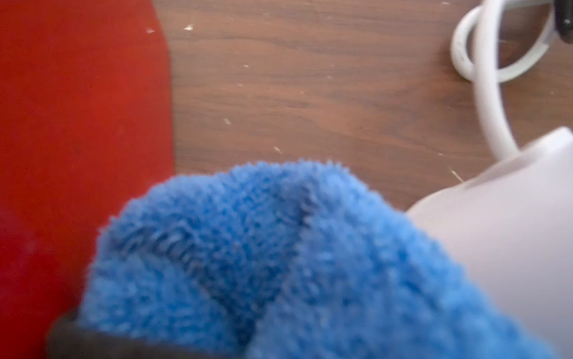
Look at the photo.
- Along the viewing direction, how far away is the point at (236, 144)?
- 14.8 centimeters.
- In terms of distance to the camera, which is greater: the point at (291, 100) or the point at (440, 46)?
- The point at (440, 46).
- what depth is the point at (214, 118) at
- 15.0 centimeters.
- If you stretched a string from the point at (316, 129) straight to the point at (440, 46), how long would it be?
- 9.5 centimeters.
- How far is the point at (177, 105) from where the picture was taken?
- 14.8 centimeters.
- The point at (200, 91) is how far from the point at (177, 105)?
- 1.4 centimeters.
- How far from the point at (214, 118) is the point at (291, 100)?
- 4.1 centimeters.
